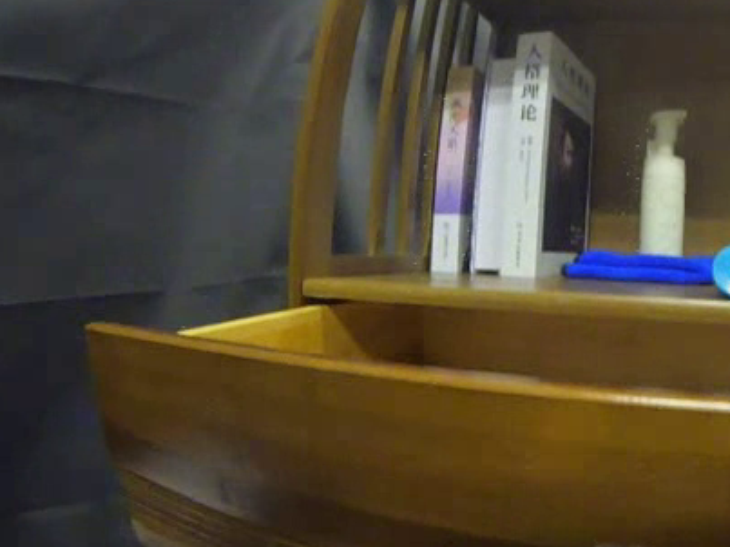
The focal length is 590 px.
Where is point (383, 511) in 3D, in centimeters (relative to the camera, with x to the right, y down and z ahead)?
(0.1, 9.2, 19.1)

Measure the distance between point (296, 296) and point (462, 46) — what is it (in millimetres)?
384

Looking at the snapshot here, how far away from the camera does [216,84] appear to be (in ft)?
3.53

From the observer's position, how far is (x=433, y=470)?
0.575ft

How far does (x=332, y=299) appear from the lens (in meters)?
0.44

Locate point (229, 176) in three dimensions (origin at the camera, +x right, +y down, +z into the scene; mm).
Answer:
(-270, -207, 1104)

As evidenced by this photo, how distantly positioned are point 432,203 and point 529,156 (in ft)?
0.39

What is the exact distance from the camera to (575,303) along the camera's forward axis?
32.2cm

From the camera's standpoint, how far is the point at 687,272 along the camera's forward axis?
0.45m

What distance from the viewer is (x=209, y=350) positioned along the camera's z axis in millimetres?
231

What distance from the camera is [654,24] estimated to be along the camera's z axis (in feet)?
1.99

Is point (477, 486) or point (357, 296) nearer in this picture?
point (477, 486)

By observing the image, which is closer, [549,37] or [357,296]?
[357,296]

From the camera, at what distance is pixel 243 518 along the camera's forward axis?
24.2cm

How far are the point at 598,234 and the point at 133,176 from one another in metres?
0.77

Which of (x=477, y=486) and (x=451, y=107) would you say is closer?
(x=477, y=486)

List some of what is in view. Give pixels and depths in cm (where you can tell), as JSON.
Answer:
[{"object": "wooden drawer", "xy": [689, 473]}, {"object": "white spray bottle", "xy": [667, 185], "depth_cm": 50.8}, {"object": "folded blue cloth", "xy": [636, 270]}]

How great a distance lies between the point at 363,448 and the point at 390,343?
0.947ft
